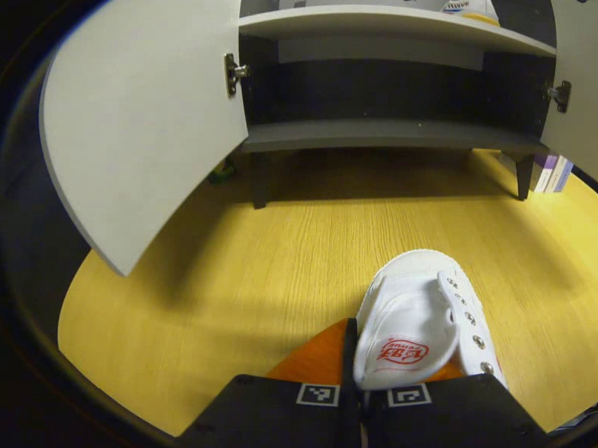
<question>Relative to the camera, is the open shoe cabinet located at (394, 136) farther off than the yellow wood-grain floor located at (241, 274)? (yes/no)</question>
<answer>No.</answer>
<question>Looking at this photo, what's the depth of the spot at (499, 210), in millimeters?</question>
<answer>Approximately 302 millimeters.</answer>
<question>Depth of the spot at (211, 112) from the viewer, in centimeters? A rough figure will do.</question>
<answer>It's 22 centimeters away.</answer>
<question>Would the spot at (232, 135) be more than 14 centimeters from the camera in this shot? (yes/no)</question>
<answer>Yes.</answer>
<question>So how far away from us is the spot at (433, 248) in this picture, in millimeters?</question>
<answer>It's about 281 millimeters away.</answer>
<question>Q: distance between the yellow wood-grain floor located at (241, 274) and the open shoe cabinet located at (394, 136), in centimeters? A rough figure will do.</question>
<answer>Close to 28 centimeters.</answer>
